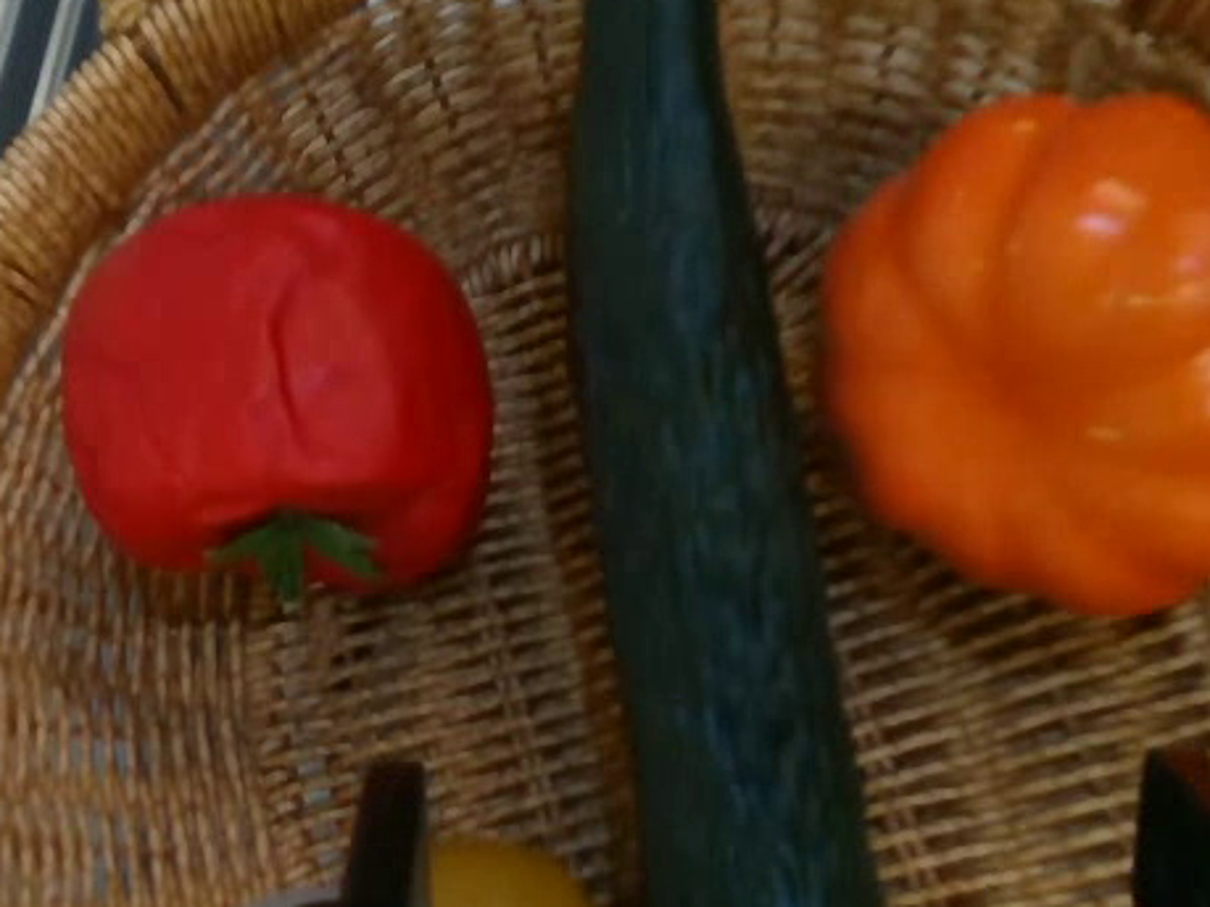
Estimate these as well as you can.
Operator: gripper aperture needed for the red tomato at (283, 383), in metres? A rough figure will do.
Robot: Around 0.07 metres across.
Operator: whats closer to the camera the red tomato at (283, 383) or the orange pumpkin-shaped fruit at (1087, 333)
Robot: Should be the orange pumpkin-shaped fruit.
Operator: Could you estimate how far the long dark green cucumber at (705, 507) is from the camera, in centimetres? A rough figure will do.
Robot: Maybe 25 centimetres.
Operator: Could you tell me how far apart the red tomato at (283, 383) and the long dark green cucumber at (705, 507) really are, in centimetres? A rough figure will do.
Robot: It's about 7 centimetres.
